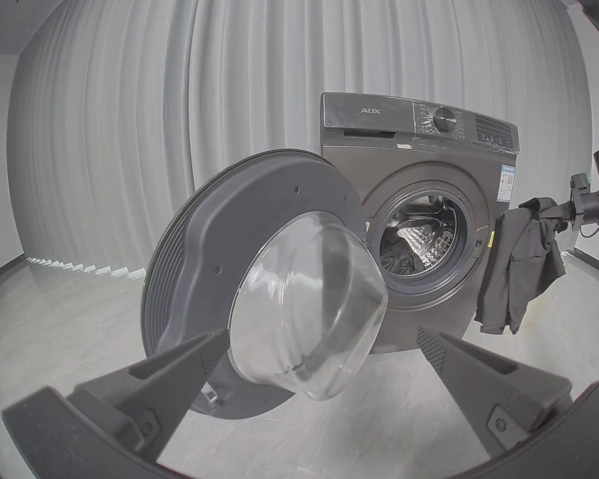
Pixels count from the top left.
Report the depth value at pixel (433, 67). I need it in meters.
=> 0.671 meters
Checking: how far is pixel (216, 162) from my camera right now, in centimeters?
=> 94.3 centimeters
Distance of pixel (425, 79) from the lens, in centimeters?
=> 69.0 centimeters
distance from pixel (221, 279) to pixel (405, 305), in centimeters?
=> 59.4 centimeters
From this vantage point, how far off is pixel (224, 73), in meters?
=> 0.764 meters
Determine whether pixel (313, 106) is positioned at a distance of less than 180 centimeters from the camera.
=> yes
